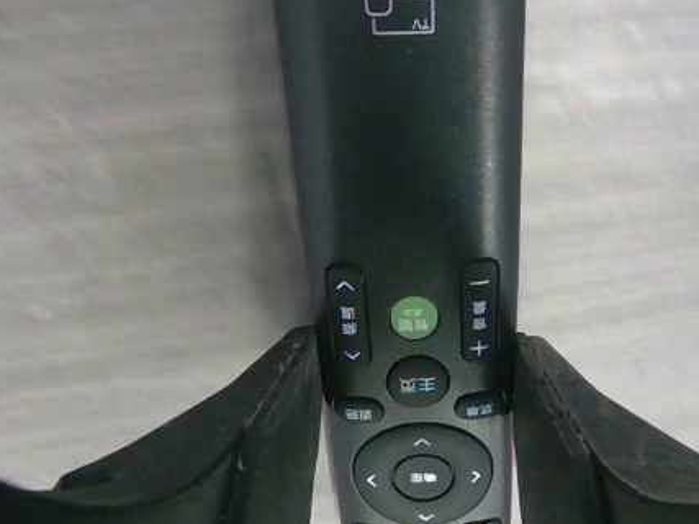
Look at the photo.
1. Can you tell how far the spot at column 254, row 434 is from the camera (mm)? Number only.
94
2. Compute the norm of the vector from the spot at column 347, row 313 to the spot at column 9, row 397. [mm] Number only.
78
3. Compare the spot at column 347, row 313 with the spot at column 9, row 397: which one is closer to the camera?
spot at column 347, row 313
